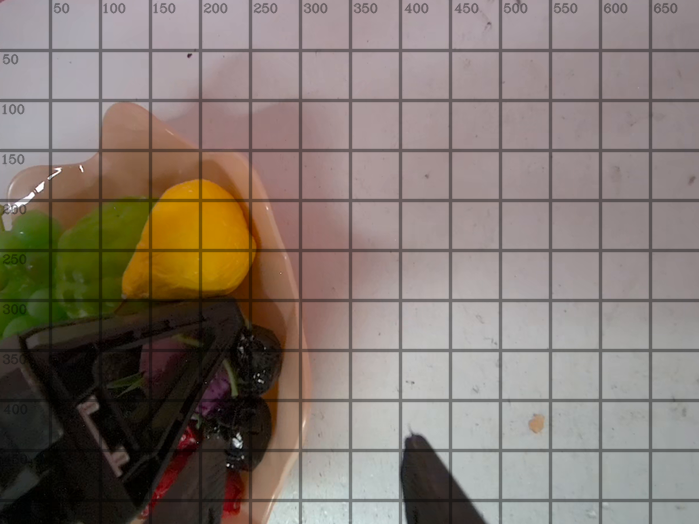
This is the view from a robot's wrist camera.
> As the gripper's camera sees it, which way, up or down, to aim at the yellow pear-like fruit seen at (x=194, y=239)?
up
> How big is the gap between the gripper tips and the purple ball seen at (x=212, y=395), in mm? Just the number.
96
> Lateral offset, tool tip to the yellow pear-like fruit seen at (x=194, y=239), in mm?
50 to the left
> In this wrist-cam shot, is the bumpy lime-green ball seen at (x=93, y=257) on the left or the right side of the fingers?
left
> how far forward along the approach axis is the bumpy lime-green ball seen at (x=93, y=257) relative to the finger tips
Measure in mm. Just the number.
109
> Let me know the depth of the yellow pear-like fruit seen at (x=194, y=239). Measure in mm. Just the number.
167
